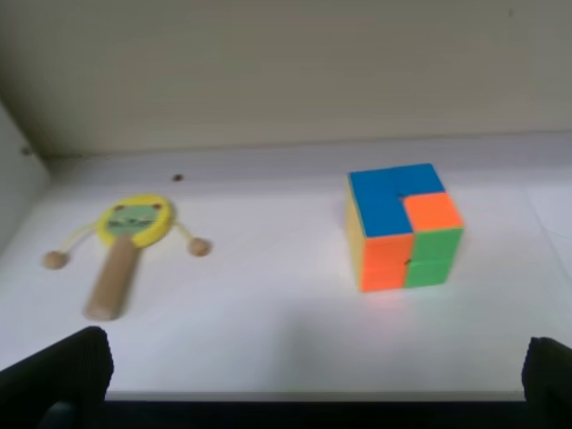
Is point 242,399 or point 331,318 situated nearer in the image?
point 242,399

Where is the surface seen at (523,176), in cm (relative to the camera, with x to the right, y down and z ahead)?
(18.2, -2.9, 29.2)

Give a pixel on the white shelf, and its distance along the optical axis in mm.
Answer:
(263,340), 216 mm

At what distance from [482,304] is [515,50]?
18.8 centimetres

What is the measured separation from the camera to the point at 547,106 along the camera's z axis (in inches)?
12.16

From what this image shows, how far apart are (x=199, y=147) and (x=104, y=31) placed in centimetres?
10.9

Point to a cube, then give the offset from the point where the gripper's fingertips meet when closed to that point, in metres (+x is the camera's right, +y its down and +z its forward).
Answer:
(406, 229), offset (0.059, -0.024, 0.098)

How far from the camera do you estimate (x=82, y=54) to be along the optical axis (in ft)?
0.906

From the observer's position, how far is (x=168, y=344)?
0.718 ft

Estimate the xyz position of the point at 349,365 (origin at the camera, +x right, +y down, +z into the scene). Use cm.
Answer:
(3.4, 7.9, 20.3)

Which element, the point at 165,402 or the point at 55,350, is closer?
the point at 55,350

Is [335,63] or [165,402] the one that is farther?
[335,63]

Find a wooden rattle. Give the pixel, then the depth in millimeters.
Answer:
(122, 257), 254 millimeters

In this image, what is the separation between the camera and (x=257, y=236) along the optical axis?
0.886ft

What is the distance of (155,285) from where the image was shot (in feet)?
0.813

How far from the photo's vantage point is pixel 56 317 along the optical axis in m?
0.238

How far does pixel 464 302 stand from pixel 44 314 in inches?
9.89

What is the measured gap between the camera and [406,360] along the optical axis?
0.202m

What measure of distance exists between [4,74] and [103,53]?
0.252ft

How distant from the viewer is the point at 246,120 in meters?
0.319
